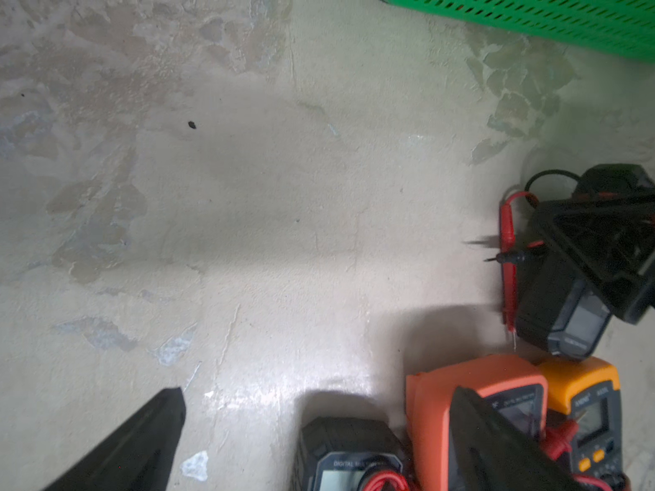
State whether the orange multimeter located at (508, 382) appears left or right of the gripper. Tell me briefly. Pretty sure it's right.
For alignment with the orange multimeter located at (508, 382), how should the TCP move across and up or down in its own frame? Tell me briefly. Move the gripper 4.1 inches right and 1.9 inches down.
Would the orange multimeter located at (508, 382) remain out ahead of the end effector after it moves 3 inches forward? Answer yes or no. no
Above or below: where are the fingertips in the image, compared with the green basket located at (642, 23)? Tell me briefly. The fingertips appear below the green basket located at (642, 23) in the image.
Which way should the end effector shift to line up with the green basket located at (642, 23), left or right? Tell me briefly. That's right.
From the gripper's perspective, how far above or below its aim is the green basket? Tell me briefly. Around 5.0 inches up, I think.
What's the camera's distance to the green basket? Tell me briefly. About 7.3 inches from the camera.
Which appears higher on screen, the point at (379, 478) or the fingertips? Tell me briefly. The fingertips are higher in the photo.
